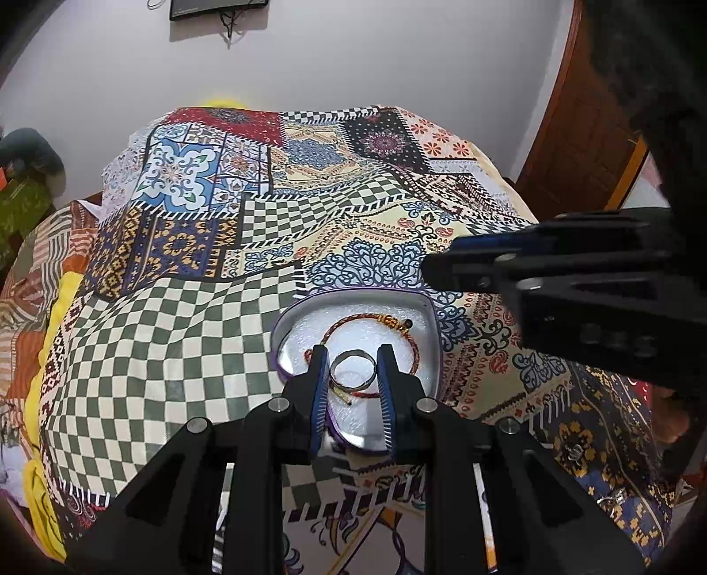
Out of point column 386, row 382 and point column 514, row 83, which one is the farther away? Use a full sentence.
As for point column 386, row 382 and point column 514, row 83, the farther away is point column 514, row 83.
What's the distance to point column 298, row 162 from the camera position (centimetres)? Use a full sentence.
Measured from the camera, point column 298, row 162 is 43.0cm away.
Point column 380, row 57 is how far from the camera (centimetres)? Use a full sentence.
Point column 380, row 57 sits 93.6cm from the camera.
